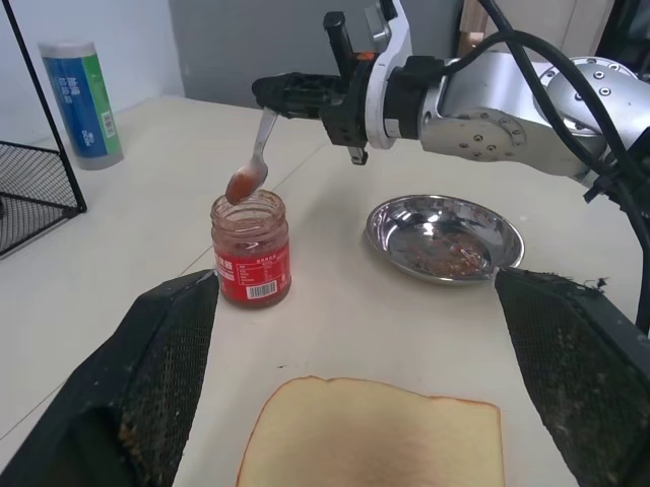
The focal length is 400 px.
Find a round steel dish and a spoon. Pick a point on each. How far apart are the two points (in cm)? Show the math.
Round steel dish: pixel (443, 238), depth ~ 38.2 cm
Spoon: pixel (249, 177), depth ~ 29.2 cm
Gap across the image ~ 17.2 cm
Depth gap = 38.2 - 29.2 = 9.0 cm
Straight-line distance = sqrt(gap across the image**2 + depth gap**2) = sqrt(17.2**2 + 9.0**2) = 19.4 cm
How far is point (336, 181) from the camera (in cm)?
48.7
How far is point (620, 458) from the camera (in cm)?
6.1
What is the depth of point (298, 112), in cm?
30.1
